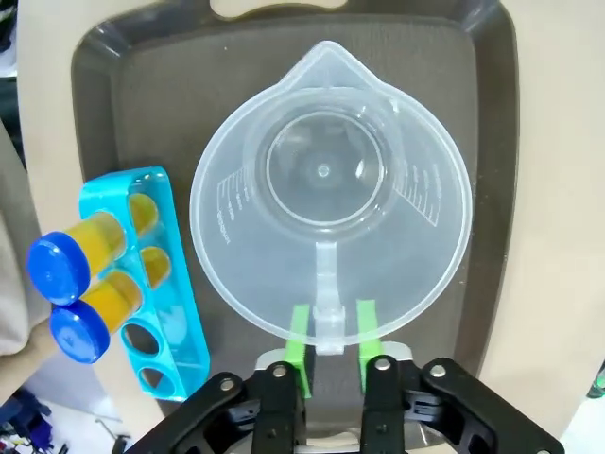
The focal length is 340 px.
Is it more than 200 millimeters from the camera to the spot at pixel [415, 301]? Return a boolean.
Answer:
False
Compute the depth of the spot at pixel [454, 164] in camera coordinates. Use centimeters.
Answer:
9.9
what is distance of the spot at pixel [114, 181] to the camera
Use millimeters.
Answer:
178
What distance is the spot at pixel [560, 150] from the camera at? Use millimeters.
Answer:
206
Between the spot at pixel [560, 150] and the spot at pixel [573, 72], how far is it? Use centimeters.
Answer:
6.5
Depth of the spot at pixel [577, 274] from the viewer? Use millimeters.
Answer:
242
